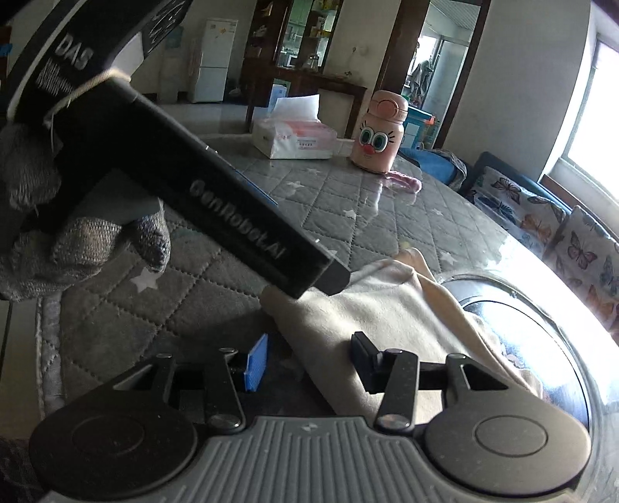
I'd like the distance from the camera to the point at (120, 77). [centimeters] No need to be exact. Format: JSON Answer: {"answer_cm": 6}
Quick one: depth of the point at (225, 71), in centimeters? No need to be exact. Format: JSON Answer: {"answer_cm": 349}
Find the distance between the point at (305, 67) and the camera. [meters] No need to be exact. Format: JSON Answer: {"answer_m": 2.40}
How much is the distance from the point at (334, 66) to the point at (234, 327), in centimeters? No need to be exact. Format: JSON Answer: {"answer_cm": 325}
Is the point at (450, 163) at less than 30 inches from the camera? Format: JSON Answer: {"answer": false}
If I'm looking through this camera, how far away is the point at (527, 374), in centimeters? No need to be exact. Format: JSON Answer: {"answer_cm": 19}
